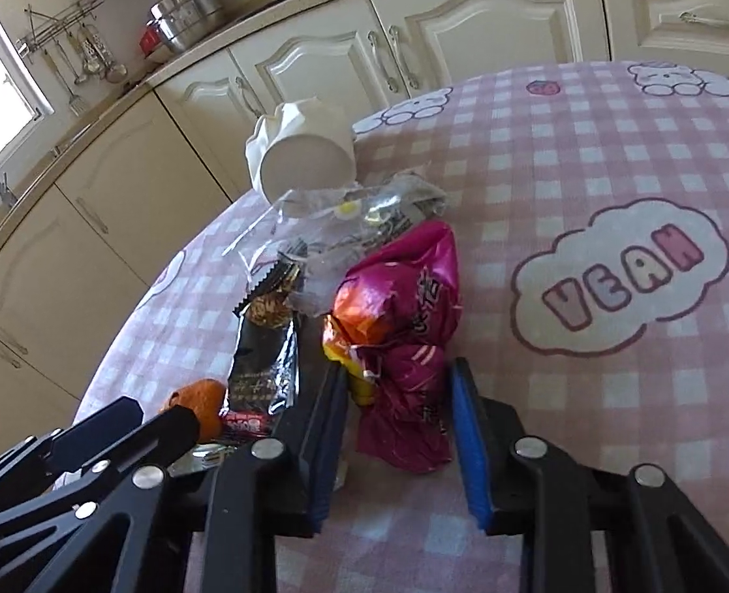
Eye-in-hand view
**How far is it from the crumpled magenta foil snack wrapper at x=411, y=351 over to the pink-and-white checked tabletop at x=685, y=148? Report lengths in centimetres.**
~17.0 centimetres

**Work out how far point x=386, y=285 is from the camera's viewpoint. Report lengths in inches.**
~4.7 inches

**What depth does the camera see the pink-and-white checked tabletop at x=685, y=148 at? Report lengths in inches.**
~5.6 inches

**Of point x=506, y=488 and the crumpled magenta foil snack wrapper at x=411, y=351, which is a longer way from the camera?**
the crumpled magenta foil snack wrapper at x=411, y=351

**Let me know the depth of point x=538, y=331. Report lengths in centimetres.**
~12.9 centimetres

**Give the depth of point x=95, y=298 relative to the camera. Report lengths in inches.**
~38.8 inches

